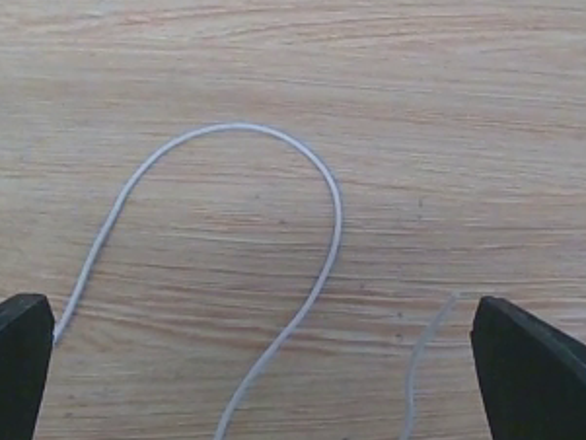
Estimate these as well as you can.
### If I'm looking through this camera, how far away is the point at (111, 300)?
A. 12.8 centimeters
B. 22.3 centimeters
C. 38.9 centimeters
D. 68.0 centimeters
B

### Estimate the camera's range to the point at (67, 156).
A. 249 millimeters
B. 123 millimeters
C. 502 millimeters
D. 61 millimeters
A

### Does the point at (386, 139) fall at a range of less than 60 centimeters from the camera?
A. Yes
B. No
A

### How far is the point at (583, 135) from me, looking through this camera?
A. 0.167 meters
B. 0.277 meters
B

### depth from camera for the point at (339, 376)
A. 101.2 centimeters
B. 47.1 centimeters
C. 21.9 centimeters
C

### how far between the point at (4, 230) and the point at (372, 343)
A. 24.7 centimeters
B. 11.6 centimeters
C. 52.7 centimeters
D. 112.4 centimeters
B

